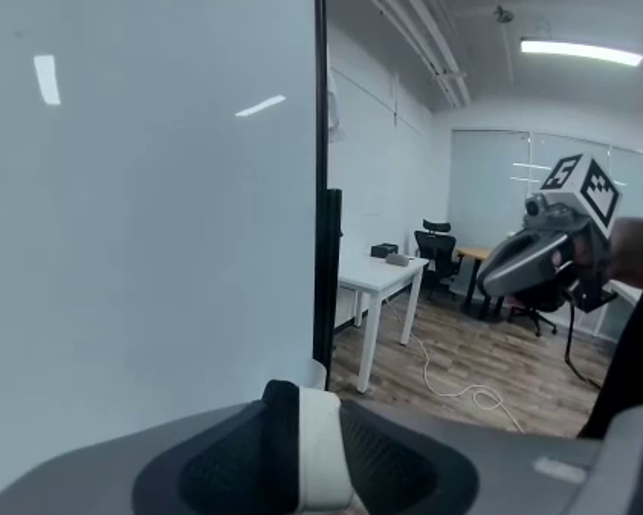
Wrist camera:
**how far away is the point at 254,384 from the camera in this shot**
about 258 mm

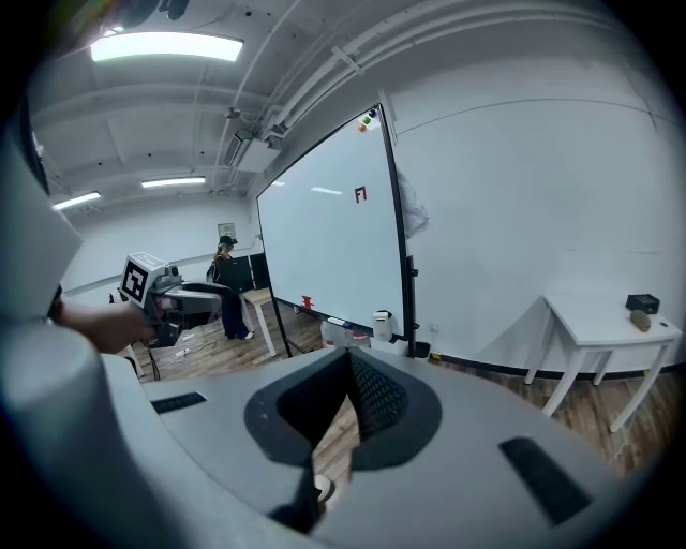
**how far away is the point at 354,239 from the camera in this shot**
about 654 mm

